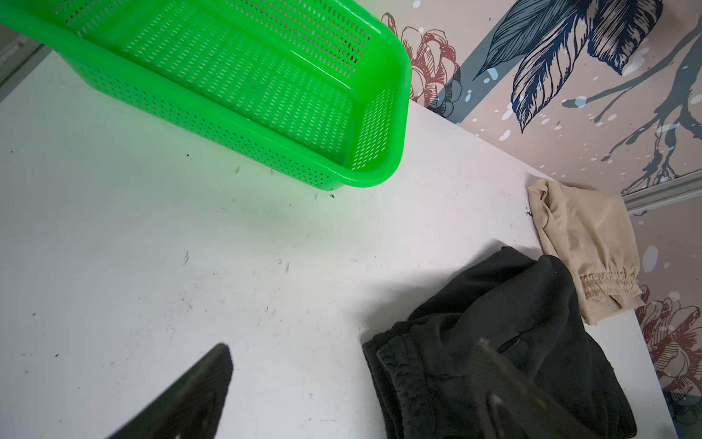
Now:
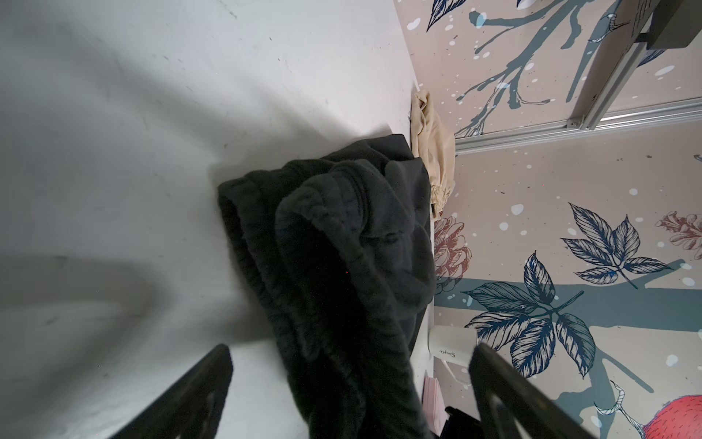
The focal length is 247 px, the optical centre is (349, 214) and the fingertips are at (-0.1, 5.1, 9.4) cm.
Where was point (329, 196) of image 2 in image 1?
[398, 351]
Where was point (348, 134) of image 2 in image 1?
[445, 275]
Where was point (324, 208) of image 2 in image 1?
[392, 360]
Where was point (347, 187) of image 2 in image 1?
[409, 343]
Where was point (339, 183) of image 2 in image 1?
[404, 341]
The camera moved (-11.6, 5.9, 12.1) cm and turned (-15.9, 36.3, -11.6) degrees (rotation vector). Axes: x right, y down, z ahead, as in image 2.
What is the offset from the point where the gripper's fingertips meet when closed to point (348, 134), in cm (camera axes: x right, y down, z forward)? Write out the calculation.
Match in image 1: (445, 275)
Lens distortion: small
Corrected for the turn = (445, 275) rotated by (15.9, -36.3, 11.6) degrees = (276, 204)
Shift in x = 276 - 348 = -72 px
Pixels from centre = 276 - 349 = -73 px
Depth = (focal length * move right - pixels from centre * move ahead) / shift = (247 * (-11.6) - (-73) * 12.1) / (-72) = (-2865.2 - (-883.3)) / (-72) = -1981.9 / (-72) = 27.5 cm
Right of the camera: about -0.1 cm
Down from the camera: about -8.3 cm
Offset = (right, down, depth) - fingertips = (-0.1, -8.3, 27.5) - (-0.1, 5.1, 9.4) = (0.0, -13.4, 18.1) cm
Would the fingertips close on that exact spot? no
